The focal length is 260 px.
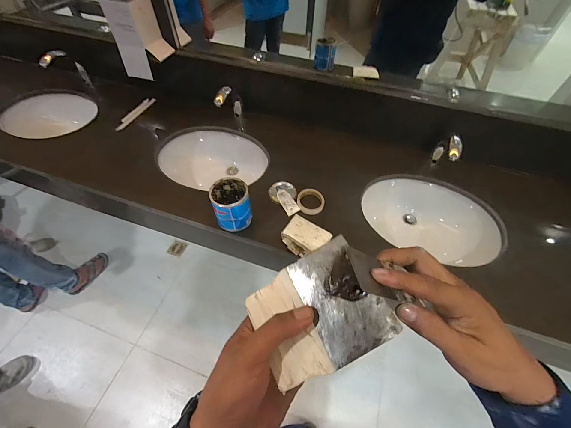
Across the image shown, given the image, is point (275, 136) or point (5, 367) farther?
point (5, 367)

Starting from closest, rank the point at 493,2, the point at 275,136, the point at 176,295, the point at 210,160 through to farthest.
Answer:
the point at 275,136 < the point at 210,160 < the point at 176,295 < the point at 493,2

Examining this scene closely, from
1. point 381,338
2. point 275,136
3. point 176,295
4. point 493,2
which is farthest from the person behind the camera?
point 493,2

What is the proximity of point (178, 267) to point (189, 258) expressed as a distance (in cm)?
8.2

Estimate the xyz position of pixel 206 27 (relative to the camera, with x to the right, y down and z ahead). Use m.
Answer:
(-0.540, -1.271, 1.791)

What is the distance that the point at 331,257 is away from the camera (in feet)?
0.76

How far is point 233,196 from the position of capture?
813mm

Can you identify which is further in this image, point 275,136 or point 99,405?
point 99,405

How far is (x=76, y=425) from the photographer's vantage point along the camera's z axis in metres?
1.16

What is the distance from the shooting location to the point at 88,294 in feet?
4.92

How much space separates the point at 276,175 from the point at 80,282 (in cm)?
136.7

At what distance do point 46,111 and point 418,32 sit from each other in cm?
199.4

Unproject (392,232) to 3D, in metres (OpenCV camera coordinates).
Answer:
(0.426, 0.073, 1.044)

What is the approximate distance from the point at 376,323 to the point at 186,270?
159.7 cm

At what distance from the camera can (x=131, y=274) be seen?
1550 mm

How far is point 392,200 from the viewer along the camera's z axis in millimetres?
1048

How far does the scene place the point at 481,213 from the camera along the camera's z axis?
36.11 inches

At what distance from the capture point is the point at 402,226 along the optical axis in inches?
41.53

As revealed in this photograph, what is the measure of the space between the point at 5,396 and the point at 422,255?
186.8 centimetres

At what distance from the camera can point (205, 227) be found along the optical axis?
0.89 meters

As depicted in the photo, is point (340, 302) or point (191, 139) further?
point (191, 139)

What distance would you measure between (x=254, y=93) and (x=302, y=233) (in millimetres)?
604

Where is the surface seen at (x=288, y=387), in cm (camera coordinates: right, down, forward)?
(0.2, 13.5, 20.3)
